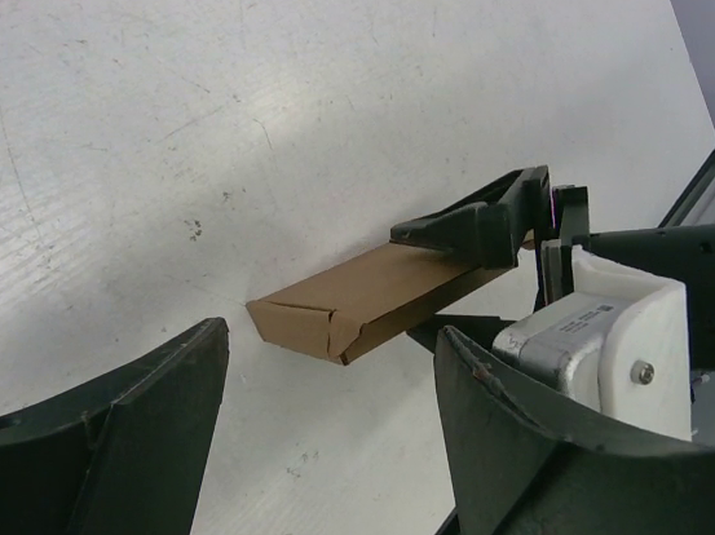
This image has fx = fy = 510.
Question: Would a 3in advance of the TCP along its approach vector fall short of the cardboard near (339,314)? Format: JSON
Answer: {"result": false}

